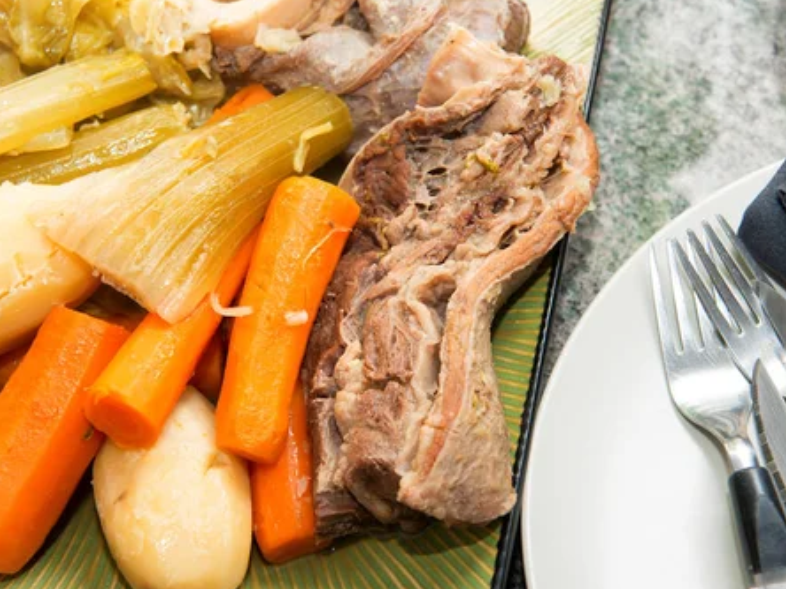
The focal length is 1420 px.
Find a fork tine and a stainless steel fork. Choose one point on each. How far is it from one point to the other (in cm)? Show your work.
Fork tine: pixel (684, 301), depth ≈ 49.9 cm
Stainless steel fork: pixel (742, 308), depth ≈ 49.3 cm
Difference across the image ≈ 1.9 cm
Depth difference = 49.9 - 49.3 = 0.6 cm
Total distance = sqrt(difference across the image^2 + depth difference^2) = sqrt(1.9^2 + 0.6^2) = 2.0 cm
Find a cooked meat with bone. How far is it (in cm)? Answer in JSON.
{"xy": [439, 287], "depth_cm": 49.4}
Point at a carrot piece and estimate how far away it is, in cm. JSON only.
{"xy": [280, 312], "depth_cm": 51.3}
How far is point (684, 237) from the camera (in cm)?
51.6
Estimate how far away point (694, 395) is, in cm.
48.7
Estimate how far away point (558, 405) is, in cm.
49.0
